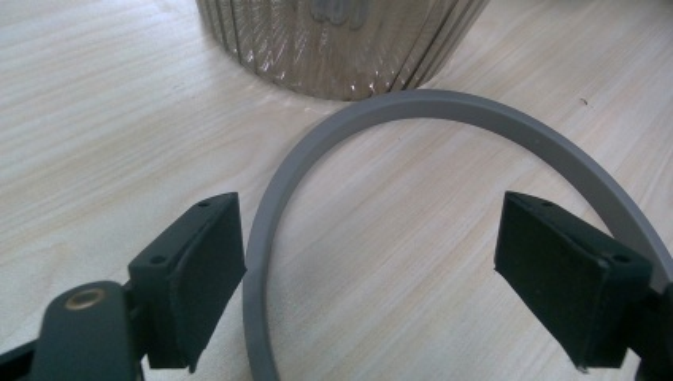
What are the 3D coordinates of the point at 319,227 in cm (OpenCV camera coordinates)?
(-0.8, 1.7, 16.2)

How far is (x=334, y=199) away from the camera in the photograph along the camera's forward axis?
0.557 ft

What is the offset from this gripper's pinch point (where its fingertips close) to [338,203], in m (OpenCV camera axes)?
(-0.009, -0.001, 0.056)

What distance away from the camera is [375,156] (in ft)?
0.61

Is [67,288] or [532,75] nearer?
[67,288]

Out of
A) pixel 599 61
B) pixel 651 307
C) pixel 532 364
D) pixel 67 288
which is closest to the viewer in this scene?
pixel 651 307

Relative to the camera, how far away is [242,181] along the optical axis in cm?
16.5

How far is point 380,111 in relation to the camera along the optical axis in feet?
0.61

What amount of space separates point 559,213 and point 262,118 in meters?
0.14

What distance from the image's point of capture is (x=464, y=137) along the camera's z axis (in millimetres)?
204

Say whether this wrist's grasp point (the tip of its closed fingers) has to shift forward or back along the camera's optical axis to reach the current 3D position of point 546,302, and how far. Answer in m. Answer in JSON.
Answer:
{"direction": "back", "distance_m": 0.034}

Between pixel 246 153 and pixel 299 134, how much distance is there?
30 mm

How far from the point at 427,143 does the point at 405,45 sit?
0.188ft

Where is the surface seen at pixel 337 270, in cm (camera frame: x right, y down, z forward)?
(0.0, 3.6, 15.5)

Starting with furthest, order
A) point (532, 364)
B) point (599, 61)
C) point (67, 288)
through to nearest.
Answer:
point (599, 61)
point (532, 364)
point (67, 288)

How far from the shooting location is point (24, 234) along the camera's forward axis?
137 mm

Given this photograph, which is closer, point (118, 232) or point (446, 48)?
point (118, 232)

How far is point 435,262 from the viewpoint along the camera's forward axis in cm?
16.6

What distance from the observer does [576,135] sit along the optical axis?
22.4 cm

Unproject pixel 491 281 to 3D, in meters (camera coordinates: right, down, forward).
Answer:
(0.075, 0.044, 0.167)

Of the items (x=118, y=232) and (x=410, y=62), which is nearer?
(x=118, y=232)

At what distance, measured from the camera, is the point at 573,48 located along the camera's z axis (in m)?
0.27

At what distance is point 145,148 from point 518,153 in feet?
0.67

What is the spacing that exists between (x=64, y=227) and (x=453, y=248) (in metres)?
0.17

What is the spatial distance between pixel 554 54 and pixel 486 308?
208 mm

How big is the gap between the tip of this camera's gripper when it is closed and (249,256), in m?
0.06

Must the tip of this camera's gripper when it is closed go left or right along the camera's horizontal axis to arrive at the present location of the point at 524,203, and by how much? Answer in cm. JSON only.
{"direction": "right", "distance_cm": 3.9}
